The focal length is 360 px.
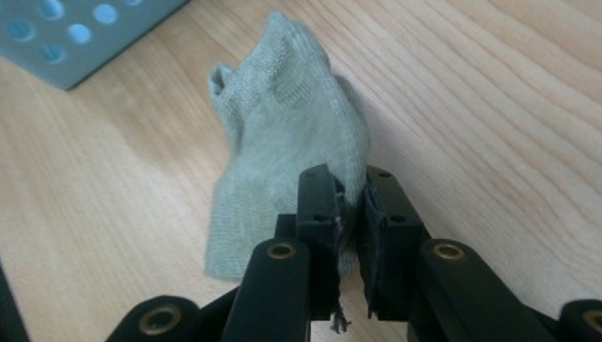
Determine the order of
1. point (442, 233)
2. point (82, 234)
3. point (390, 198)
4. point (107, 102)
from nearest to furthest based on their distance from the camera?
point (390, 198) → point (442, 233) → point (82, 234) → point (107, 102)

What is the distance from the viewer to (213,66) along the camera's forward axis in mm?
171

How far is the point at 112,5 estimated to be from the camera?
164 millimetres

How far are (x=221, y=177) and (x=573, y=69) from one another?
14.6 centimetres

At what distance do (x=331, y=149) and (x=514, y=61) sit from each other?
0.100m

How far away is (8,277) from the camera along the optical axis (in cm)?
15.4

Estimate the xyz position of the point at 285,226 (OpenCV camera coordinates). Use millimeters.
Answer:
(-4, 14, 86)

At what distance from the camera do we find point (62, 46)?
164 mm

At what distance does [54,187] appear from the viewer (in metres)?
0.165

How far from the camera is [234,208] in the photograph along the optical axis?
0.124 metres

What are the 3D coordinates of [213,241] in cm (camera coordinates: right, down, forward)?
(-3.1, 2.5, 12.8)

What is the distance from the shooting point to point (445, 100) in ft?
0.470

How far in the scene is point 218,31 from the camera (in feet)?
0.583

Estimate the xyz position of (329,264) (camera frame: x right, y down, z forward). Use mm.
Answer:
(6, 20, 77)

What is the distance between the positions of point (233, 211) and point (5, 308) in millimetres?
119

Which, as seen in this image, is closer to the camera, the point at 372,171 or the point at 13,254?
the point at 372,171

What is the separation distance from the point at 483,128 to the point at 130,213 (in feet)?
0.489

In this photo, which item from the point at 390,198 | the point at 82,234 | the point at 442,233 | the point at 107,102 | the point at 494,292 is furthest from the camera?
the point at 107,102

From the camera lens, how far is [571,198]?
12.2cm

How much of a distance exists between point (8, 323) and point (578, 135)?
0.796 ft

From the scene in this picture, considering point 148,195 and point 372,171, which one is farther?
point 148,195

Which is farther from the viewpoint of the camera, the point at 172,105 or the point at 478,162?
the point at 172,105
